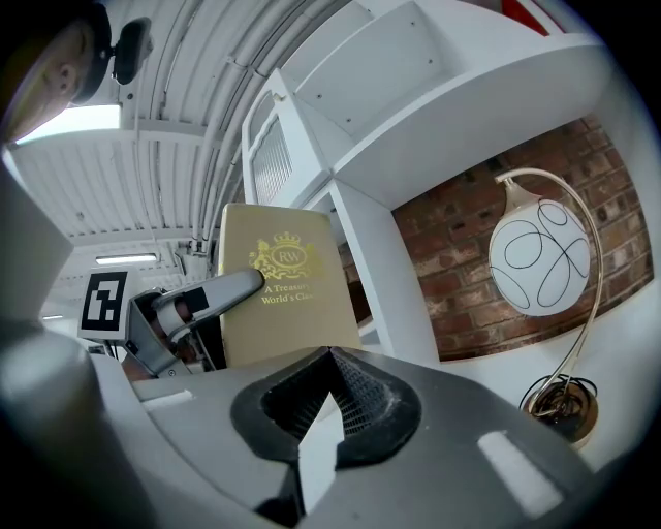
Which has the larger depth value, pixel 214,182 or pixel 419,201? pixel 214,182
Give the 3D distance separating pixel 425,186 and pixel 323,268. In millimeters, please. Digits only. 318
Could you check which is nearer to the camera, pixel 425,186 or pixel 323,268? pixel 323,268
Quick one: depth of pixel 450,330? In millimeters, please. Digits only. 354
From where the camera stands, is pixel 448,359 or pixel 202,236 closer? pixel 448,359
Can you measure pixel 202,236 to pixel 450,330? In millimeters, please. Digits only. 3026
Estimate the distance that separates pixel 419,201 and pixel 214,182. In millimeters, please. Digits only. 1876
